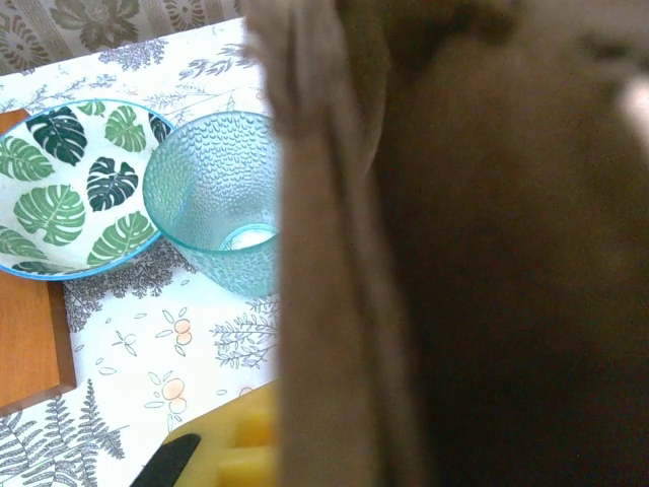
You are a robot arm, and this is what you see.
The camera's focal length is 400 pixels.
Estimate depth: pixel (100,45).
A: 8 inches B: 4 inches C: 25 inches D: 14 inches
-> D
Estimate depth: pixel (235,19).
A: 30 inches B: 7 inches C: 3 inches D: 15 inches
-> D
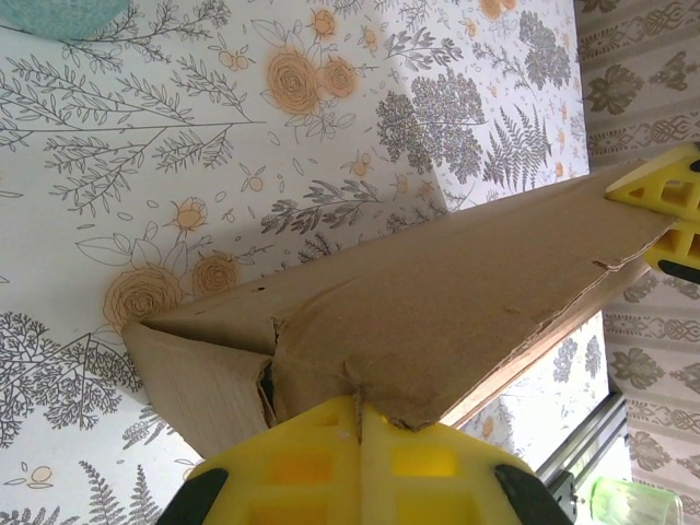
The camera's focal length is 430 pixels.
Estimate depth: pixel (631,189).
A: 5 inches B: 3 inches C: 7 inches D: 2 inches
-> C
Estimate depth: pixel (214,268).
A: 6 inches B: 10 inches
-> B
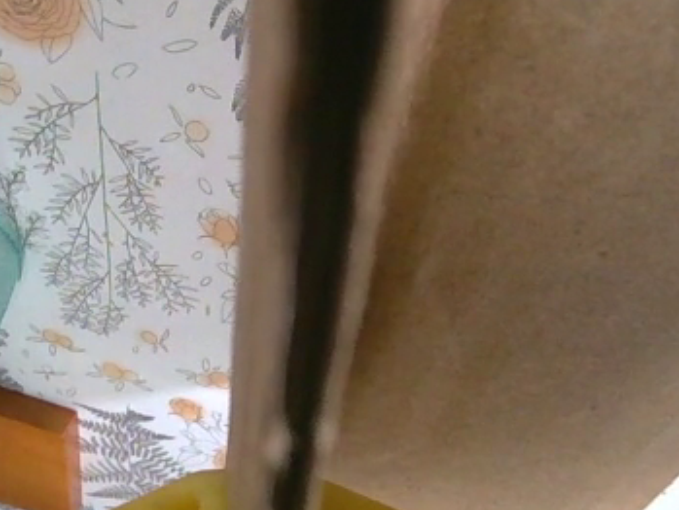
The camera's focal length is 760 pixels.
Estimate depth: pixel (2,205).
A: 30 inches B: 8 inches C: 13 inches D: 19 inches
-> C
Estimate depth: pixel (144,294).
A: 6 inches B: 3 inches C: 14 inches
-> C
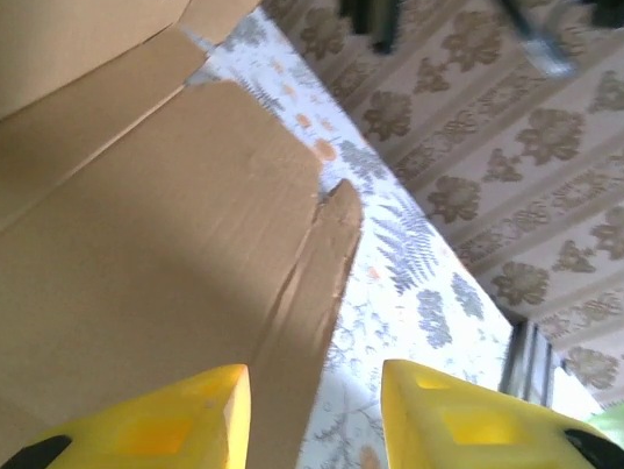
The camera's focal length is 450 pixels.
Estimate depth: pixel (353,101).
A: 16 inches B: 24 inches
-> B
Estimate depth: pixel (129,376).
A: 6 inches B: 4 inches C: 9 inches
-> C
